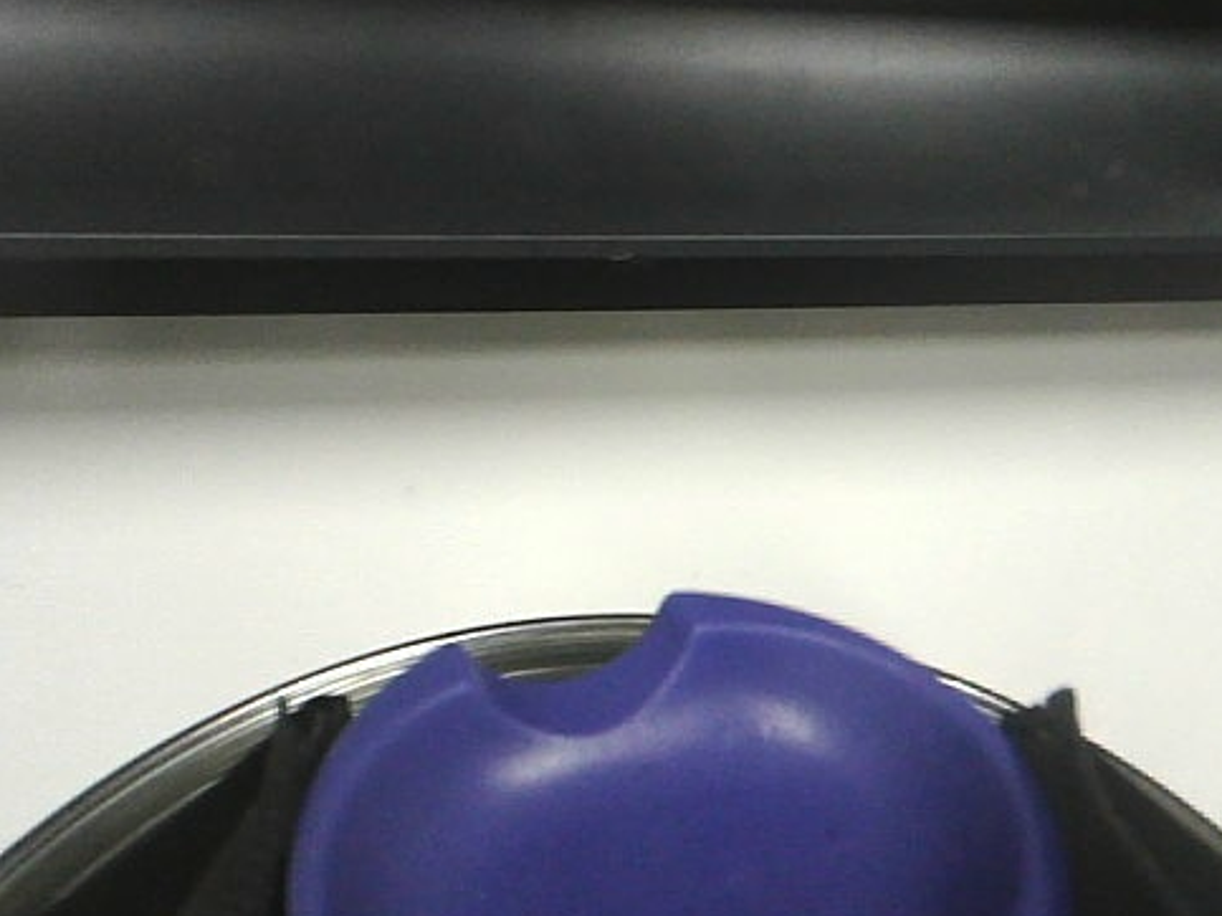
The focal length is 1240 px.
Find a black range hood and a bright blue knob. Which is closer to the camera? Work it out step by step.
Black range hood: pixel (173, 94), depth ≈ 34.8 cm
Bright blue knob: pixel (742, 859), depth ≈ 9.6 cm
Depths: 9.6 < 34.8
Answer: bright blue knob
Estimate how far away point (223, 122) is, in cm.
35.0
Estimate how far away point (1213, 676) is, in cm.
52.9
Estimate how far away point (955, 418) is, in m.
0.471
